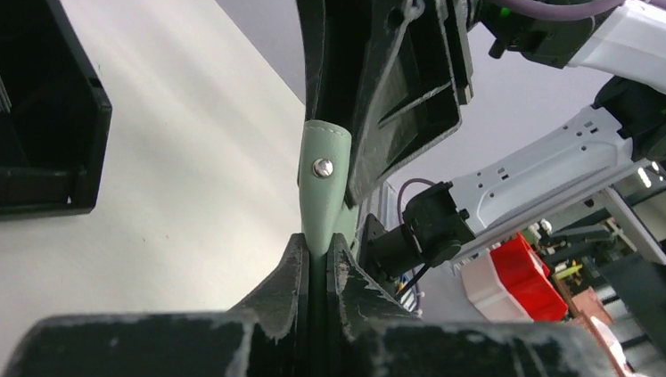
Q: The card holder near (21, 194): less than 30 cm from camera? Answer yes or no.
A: yes
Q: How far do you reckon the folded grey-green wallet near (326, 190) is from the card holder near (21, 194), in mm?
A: 170 mm
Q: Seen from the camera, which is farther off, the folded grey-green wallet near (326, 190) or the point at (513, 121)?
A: the point at (513, 121)
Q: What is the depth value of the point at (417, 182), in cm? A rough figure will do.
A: 83 cm
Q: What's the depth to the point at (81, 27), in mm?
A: 343 mm
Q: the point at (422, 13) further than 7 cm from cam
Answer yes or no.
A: yes
